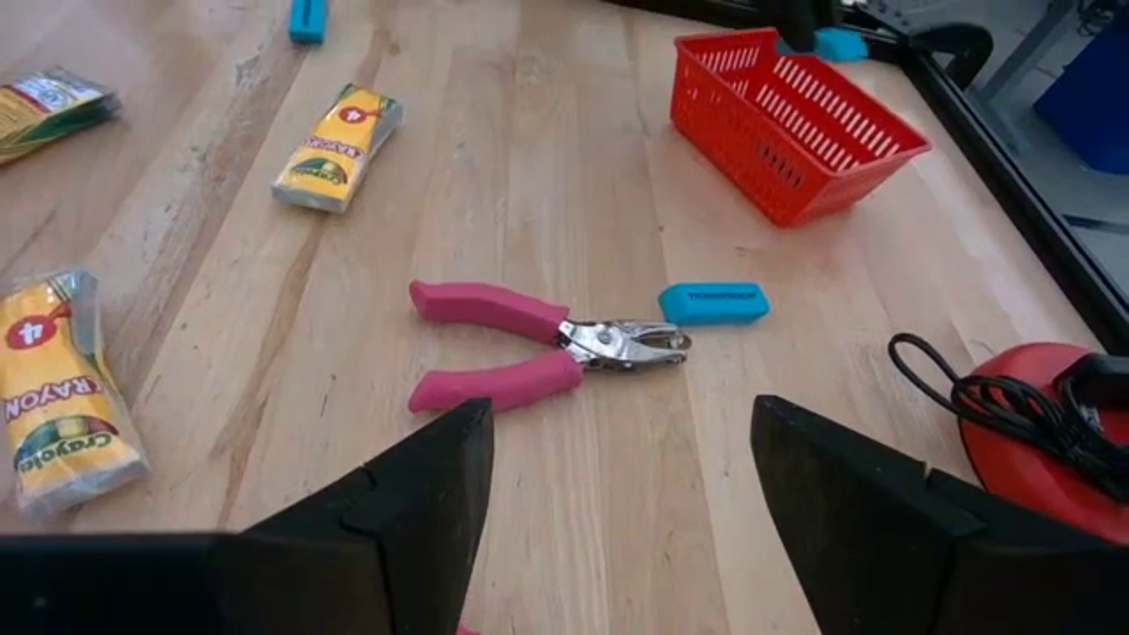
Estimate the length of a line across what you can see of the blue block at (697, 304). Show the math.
Actual span ~ 6.1 cm
Edge pixels: (658, 304), (770, 304)
Span in pixels = 770 - 658 = 112 px
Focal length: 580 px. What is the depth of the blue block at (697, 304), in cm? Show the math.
Depth = focal length * actual span / span in pixels = 580 * 6.1 / 112 = 31.6 cm
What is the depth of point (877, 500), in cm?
7.0
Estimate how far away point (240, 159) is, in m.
0.31
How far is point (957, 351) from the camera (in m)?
0.34
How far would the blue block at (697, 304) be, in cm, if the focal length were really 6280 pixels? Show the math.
Depth = focal length * actual span / span in pixels = 6280 * 6.1 / 112 = 342.0 cm
